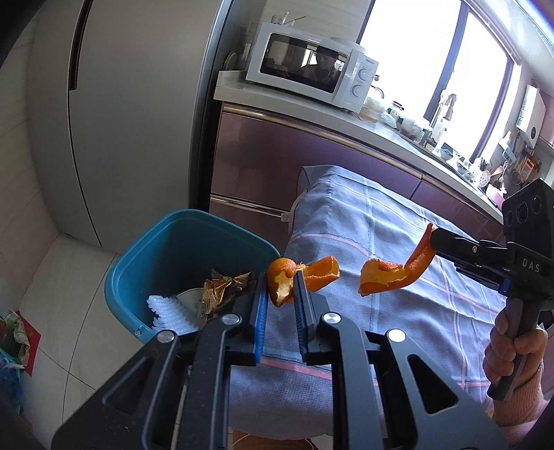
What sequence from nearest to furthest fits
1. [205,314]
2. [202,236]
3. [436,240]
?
[436,240] → [205,314] → [202,236]

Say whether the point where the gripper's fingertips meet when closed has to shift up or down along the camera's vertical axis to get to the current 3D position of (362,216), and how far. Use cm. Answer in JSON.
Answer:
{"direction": "up", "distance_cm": 4.6}

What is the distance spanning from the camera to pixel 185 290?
1.217ft

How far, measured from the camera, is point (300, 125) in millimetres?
564

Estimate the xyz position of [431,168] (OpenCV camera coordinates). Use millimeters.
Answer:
(559, -203, 621)

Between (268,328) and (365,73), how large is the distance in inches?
33.21

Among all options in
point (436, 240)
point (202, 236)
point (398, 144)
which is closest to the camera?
point (436, 240)

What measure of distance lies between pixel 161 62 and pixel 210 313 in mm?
558

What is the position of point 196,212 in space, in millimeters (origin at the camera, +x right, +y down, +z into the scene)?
(-125, -16, 306)

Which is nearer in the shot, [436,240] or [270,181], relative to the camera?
[436,240]

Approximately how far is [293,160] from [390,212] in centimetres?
36.1

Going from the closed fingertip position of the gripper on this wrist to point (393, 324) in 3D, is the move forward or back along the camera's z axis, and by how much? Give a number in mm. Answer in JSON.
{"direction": "forward", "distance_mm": 59}

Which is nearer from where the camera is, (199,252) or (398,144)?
(199,252)

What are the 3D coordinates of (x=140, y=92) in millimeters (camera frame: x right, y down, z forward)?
(-363, -342, 391)

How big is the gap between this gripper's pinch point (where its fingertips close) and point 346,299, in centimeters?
10.3

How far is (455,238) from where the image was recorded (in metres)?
0.123

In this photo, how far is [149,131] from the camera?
0.468 metres

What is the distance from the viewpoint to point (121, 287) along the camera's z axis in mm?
202

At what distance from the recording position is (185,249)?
0.326 meters

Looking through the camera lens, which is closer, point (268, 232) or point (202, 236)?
point (202, 236)

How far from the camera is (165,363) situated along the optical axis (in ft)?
0.174

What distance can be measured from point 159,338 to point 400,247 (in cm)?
32.9

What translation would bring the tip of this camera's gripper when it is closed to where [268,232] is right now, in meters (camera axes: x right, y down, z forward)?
(-0.042, 0.000, 0.693)

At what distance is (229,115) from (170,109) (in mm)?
172

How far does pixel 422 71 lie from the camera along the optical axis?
872 millimetres

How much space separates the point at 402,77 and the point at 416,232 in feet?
3.974

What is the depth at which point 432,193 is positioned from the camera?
2.259 ft
